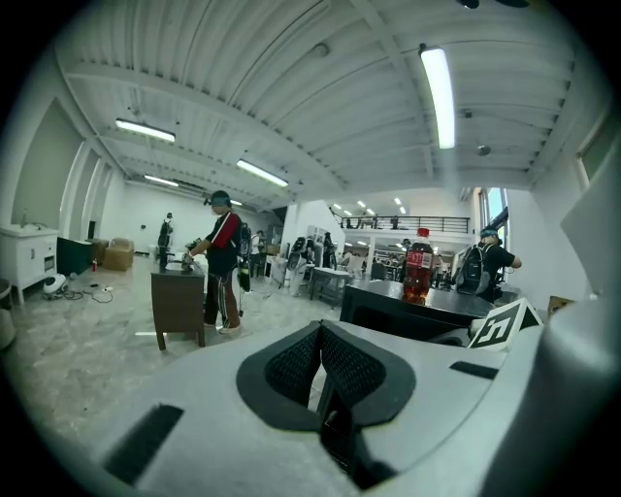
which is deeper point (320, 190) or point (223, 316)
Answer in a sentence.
Point (320, 190) is the more distant one.

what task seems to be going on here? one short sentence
people wearing headgear and backpacks seem to be handling things at separate tables, maybe practicing or recording manipulation tasks.

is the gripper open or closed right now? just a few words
looks mostly closed, tips together

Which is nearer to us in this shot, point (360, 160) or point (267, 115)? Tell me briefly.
point (267, 115)

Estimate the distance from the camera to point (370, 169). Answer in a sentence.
That's 8.5 feet.

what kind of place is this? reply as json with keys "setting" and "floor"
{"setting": "large indoor workspace with white walls and ceiling lights", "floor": "light grey, marble-look"}

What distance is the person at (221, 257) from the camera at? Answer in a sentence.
I'd estimate 4.5 feet.

